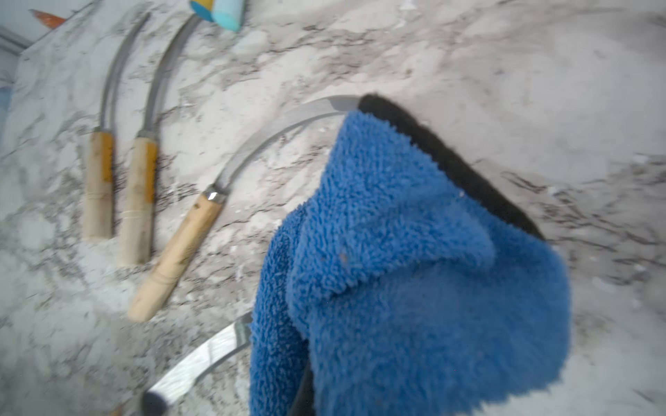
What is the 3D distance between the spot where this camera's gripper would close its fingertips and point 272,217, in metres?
0.120

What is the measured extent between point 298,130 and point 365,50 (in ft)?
0.257

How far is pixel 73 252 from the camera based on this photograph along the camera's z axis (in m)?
0.303

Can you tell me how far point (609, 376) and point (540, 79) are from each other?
15.0cm

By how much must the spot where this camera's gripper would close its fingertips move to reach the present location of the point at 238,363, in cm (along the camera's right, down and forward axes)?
(-7.9, 6.8, 9.3)

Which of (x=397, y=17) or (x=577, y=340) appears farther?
(x=397, y=17)

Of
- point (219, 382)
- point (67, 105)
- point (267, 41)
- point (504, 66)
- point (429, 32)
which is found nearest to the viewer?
point (504, 66)

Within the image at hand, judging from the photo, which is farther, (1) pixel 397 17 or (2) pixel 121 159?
(2) pixel 121 159

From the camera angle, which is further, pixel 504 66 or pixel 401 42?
pixel 401 42

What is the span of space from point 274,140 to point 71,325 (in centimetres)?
33.7

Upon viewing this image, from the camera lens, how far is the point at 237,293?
0.198 metres

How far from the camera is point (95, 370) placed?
254mm

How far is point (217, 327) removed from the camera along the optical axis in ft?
0.661

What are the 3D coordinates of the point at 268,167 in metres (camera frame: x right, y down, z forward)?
(-0.058, -0.032, 0.203)

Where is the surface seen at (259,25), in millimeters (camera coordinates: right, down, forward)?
(-74, -168, 231)

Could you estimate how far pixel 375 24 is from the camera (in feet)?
0.603

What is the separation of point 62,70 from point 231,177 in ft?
1.436

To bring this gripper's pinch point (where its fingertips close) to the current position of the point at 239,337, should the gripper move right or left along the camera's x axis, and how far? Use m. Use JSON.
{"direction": "left", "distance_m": 0.076}

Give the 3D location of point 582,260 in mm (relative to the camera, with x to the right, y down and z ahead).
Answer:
(129, 26, 121)

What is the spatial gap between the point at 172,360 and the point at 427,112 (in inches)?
11.59

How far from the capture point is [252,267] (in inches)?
7.70

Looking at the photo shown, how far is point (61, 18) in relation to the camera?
434mm

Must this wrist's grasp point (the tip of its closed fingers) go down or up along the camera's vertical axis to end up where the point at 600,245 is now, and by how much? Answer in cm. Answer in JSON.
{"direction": "up", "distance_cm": 3.2}

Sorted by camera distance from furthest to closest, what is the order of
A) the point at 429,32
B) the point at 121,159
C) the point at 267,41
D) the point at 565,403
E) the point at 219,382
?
the point at 121,159, the point at 267,41, the point at 219,382, the point at 429,32, the point at 565,403

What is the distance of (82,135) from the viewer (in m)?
0.335

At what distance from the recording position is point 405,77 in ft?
0.553

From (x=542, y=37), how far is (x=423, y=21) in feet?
0.243
